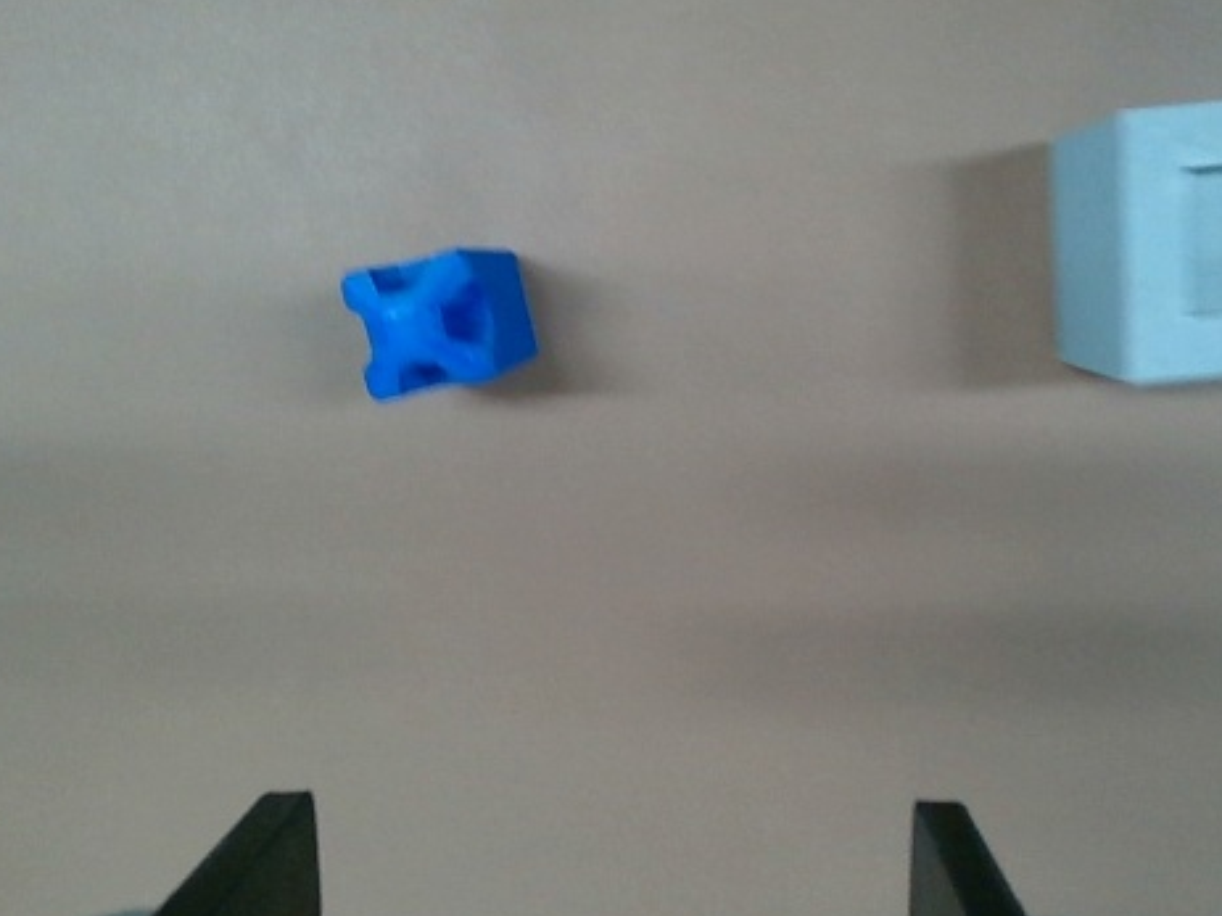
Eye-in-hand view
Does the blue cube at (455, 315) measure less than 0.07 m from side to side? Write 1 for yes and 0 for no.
1

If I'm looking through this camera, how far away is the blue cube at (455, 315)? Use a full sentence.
The picture puts the blue cube at (455, 315) at a depth of 0.352 m.

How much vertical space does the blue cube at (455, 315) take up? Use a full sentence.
The blue cube at (455, 315) rises 0.087 m from the table.

